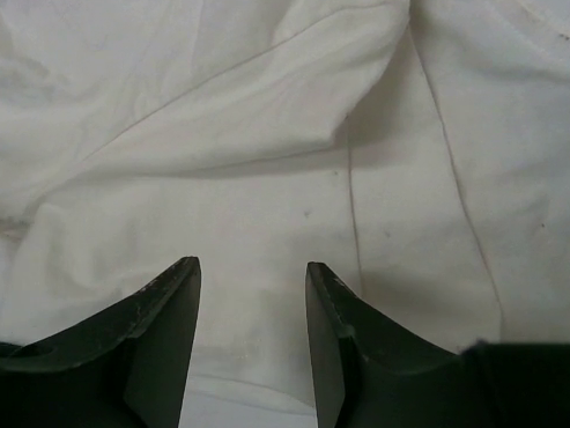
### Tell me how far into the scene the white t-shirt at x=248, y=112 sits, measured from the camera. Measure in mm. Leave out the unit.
188

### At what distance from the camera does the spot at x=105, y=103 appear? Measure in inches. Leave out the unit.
9.3

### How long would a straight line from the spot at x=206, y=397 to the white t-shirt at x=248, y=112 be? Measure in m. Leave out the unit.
0.153

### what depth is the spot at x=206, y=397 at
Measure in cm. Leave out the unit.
24.1

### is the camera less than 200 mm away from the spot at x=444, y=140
Yep.

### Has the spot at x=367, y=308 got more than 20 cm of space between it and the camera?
Nope.

